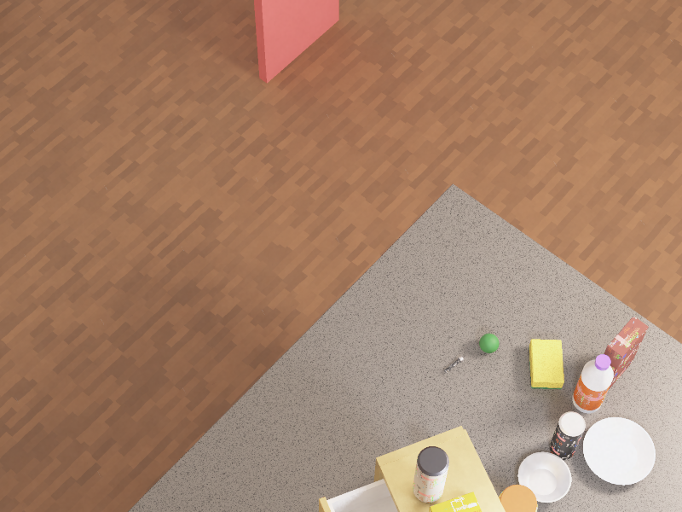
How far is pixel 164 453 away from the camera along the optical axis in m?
3.353

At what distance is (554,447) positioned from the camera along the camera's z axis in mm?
2631

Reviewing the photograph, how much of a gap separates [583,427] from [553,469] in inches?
5.48

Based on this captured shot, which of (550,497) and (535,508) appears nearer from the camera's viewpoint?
(535,508)

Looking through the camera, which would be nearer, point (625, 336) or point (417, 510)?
point (417, 510)

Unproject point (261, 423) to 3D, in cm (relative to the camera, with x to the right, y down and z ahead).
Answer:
(-16.7, 35.0, 269.6)

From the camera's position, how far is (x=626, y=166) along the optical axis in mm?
3828

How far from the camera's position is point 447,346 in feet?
9.158

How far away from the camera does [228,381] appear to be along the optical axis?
11.349 ft

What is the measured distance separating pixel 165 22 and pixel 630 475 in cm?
220.7

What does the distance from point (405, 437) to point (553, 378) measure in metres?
0.338

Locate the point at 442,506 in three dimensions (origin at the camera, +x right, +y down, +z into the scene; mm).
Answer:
(172, 425, 2191)

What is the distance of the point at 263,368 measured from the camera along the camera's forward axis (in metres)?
3.481

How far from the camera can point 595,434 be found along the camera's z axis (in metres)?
2.675

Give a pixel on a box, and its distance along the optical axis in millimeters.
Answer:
(625, 346), 2606 millimeters

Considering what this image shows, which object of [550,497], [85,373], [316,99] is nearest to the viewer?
[550,497]

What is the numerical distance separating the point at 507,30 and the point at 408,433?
181.7 centimetres

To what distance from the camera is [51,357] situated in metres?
3.490
